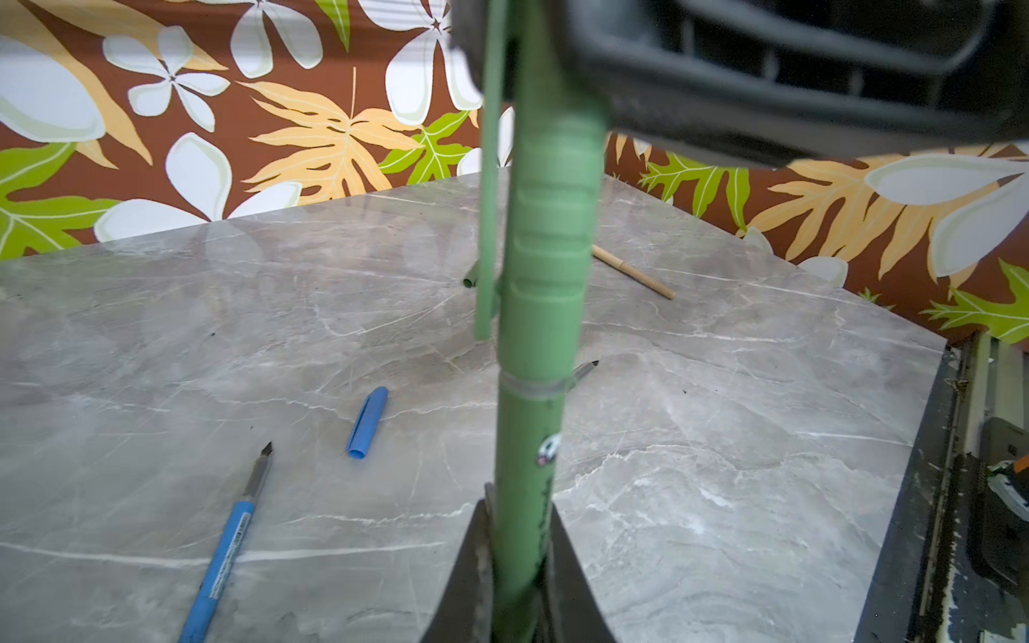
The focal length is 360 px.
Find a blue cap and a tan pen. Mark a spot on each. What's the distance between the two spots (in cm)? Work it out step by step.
Blue cap: pixel (366, 425), depth ≈ 28.2 cm
Tan pen: pixel (602, 253), depth ≈ 52.0 cm
Difference in the image plane ≈ 29.4 cm
Depth difference = 52.0 - 28.2 = 23.8 cm
Distance = √(difference in the image plane² + depth difference²) = √(29.4² + 23.8²) = 37.8 cm
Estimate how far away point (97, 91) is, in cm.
37.0
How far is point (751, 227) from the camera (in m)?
0.65
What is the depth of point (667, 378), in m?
0.37
